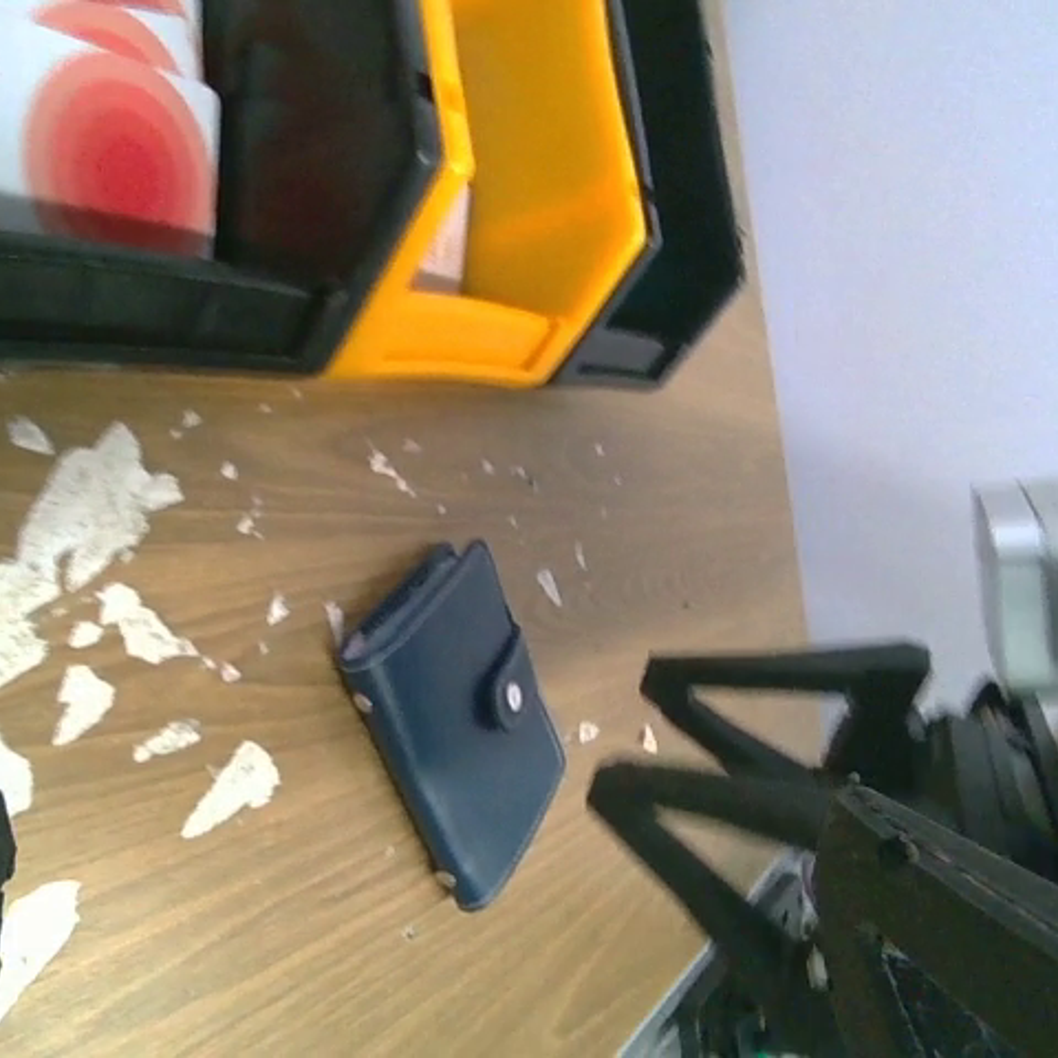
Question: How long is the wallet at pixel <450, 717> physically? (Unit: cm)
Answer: Approximately 11.2 centimetres.

